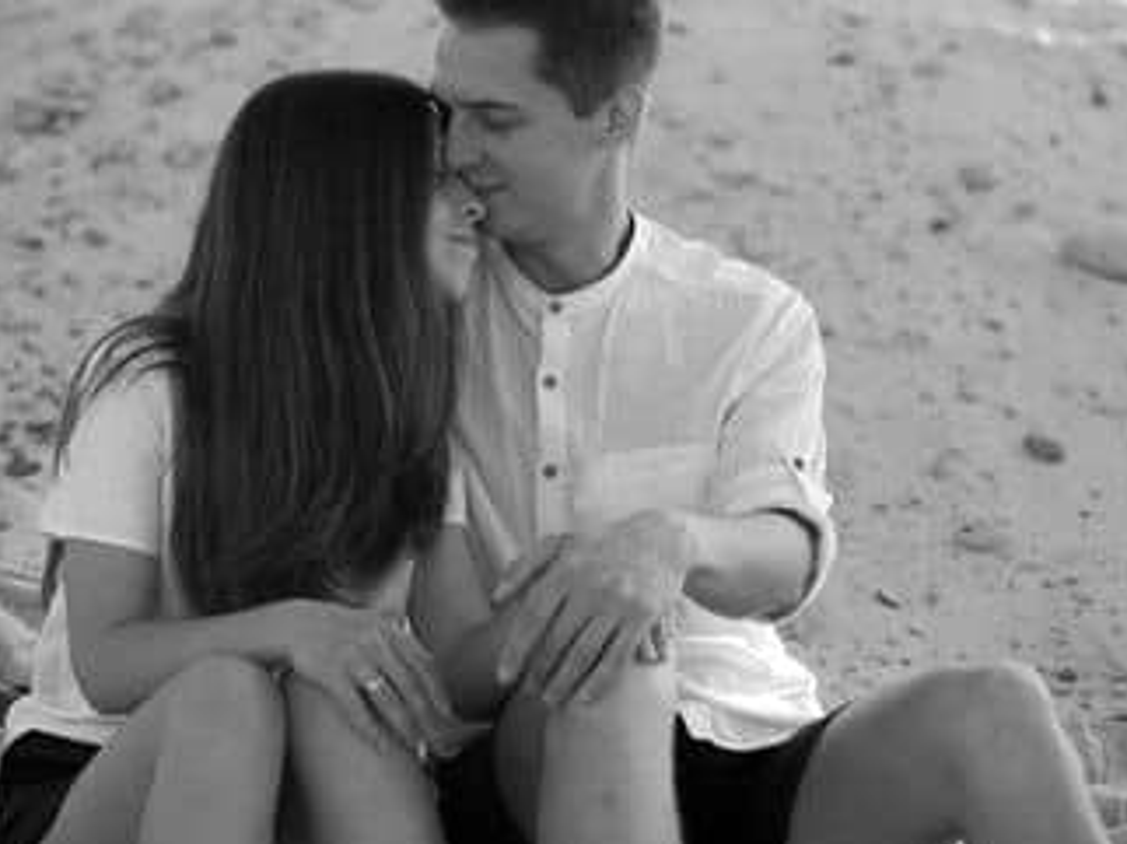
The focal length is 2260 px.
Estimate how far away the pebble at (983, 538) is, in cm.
456.6
